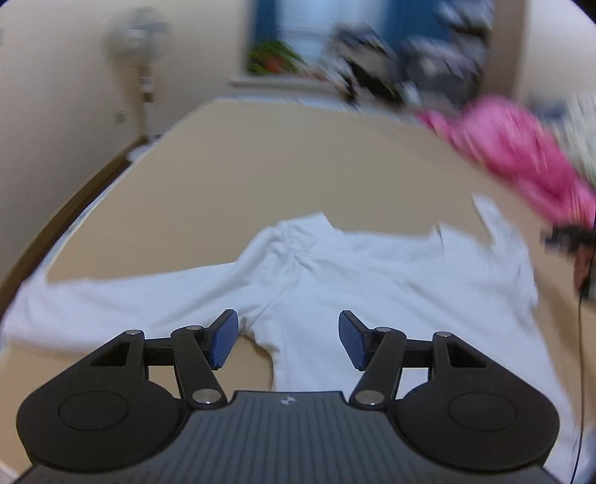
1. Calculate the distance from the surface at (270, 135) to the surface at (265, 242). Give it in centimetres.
57.2 centimetres.
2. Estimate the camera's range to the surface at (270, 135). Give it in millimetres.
819 millimetres.
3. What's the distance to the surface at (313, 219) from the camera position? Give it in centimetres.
43.5 centimetres.
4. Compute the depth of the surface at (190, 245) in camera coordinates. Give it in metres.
0.398 metres.
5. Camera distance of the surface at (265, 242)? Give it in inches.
14.4 inches.
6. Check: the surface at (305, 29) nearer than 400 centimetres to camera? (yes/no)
Yes.
